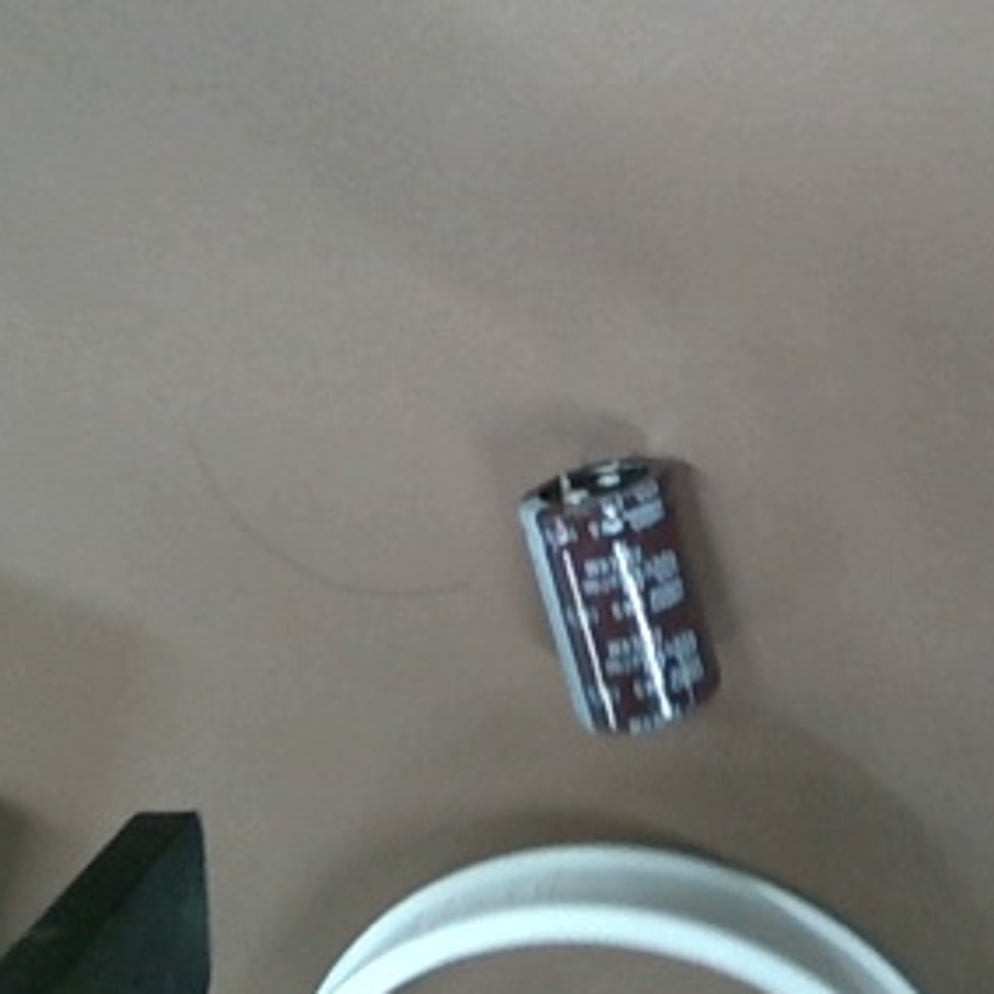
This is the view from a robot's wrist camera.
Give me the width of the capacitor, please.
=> 2.8 cm.
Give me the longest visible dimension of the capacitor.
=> 5.2 cm.
